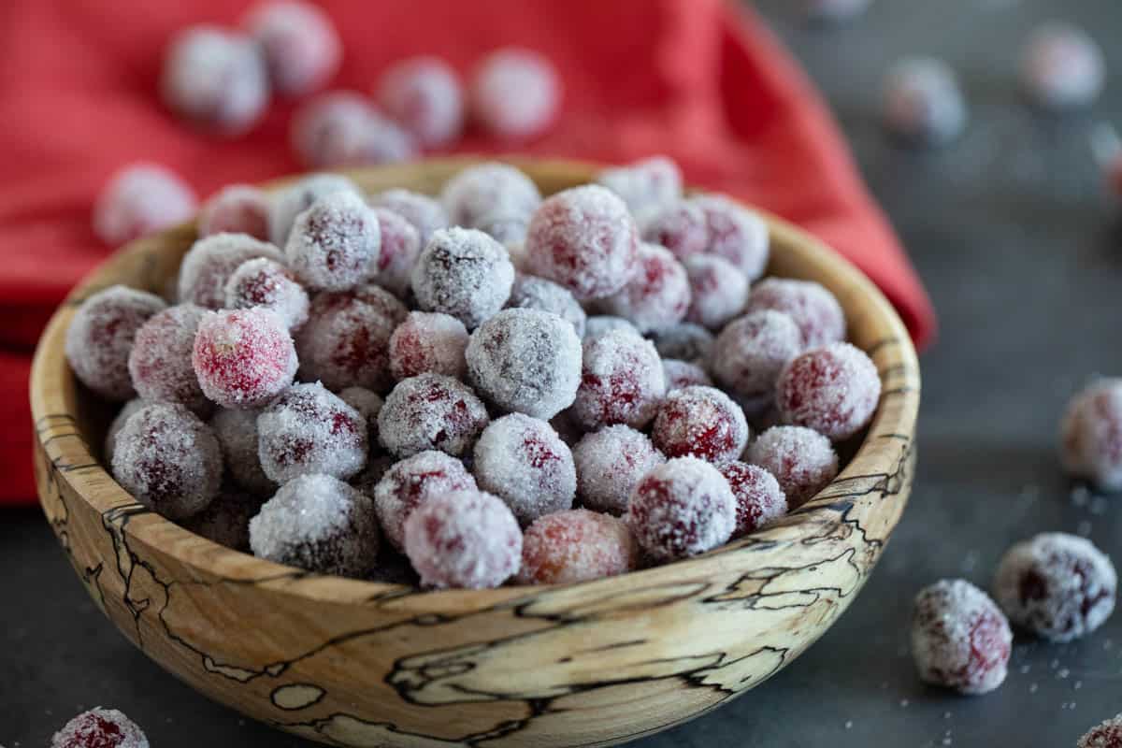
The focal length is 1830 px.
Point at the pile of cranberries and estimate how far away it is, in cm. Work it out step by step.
Location: (476, 376)
Edge pixels: (78, 376), (874, 376)
Span in pixels = 874 − 78 = 796 px
True span ≈ 14.5 cm
Depth = focal length × true span / span in pixels = 1830 × 14.5 / 796 = 33.3 cm
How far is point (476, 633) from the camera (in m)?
0.28
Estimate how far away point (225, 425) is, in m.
0.34
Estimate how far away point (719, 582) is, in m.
0.29
